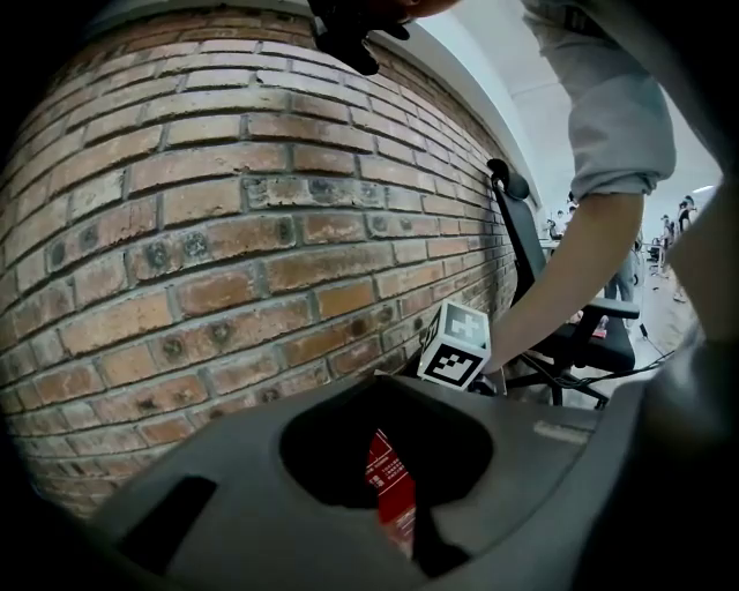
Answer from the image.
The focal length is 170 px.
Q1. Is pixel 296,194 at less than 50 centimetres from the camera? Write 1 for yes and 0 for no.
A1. 1

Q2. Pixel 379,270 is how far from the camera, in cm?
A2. 33.6 centimetres

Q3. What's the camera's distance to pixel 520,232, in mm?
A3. 512 millimetres

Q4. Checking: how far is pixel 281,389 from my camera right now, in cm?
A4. 24.5 centimetres

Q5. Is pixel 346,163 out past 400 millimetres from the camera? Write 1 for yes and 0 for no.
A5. 0

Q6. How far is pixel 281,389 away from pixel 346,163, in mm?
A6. 404 millimetres

